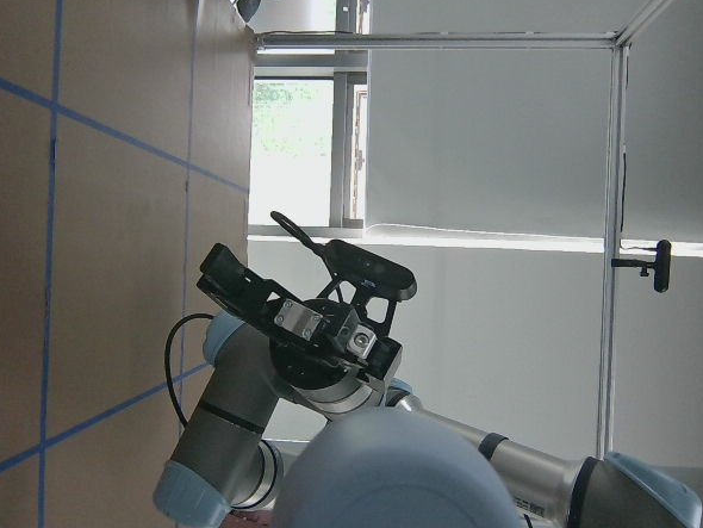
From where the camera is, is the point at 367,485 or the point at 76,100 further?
the point at 76,100

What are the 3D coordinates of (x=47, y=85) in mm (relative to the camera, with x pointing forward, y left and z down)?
(637, 351, -206)

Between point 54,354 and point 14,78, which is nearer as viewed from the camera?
point 14,78

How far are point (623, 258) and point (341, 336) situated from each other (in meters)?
1.157

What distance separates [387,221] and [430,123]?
474 millimetres

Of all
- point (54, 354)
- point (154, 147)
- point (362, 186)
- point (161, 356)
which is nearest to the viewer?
point (54, 354)

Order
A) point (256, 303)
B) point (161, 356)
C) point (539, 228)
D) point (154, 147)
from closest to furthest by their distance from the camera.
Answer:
1. point (256, 303)
2. point (154, 147)
3. point (161, 356)
4. point (539, 228)

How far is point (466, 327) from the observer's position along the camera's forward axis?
248.3 centimetres

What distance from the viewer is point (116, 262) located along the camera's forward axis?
808mm

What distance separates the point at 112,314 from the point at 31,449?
8.68 inches

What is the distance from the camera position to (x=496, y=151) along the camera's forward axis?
8.015ft

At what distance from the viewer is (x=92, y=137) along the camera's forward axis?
0.734m

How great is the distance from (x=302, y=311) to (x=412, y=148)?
7.109ft

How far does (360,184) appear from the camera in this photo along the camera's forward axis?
2758 millimetres

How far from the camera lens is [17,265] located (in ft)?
1.979

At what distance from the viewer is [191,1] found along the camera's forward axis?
102.3 centimetres

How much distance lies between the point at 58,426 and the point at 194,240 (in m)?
0.483

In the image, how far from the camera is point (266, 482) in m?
0.591

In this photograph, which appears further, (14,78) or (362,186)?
(362,186)

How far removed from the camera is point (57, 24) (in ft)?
2.133

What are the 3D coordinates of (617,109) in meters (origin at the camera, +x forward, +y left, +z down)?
(1.369, -0.661, -0.385)

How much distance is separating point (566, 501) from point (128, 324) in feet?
2.161

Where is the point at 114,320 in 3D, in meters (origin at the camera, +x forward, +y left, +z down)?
(0.811, 0.346, 0.082)
